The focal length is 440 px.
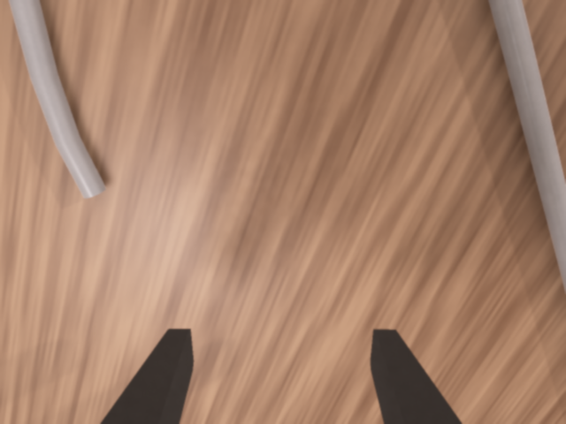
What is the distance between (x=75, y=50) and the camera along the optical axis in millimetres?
105

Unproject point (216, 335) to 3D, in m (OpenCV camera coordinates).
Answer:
(-0.021, 0.038, 0.137)

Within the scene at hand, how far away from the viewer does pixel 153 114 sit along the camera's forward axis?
0.362 feet

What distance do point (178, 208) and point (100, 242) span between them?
0.03 metres

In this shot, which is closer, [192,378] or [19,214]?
[19,214]

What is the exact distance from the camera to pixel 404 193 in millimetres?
117

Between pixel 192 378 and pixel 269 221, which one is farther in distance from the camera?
pixel 192 378

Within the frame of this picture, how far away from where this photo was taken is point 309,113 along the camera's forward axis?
109mm

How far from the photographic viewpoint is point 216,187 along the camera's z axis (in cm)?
11.8

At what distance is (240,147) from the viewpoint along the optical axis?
113mm

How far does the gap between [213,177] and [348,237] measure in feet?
0.13

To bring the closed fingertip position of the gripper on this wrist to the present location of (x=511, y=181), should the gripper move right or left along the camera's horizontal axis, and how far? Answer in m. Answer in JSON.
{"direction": "right", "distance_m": 0.059}

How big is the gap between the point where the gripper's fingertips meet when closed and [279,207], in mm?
36

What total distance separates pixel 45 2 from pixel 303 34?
0.06 m

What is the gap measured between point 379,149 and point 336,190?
0.60 inches

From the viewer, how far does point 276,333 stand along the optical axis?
0.14 meters

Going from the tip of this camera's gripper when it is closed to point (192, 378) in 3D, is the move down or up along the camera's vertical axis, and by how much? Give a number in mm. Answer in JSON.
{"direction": "down", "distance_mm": 21}

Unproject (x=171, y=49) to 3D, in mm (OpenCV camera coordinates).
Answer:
(-26, -38, 104)

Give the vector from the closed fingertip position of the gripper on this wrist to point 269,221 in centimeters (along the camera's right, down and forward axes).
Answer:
(-0.3, -3.0, 1.3)

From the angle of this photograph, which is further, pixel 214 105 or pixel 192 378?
pixel 192 378

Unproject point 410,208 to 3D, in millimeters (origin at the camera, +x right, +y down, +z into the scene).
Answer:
(34, -1, 119)

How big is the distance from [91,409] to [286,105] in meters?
0.12

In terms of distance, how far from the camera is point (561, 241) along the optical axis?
116 mm

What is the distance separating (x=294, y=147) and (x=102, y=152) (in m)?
0.05

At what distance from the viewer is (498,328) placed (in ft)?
0.44
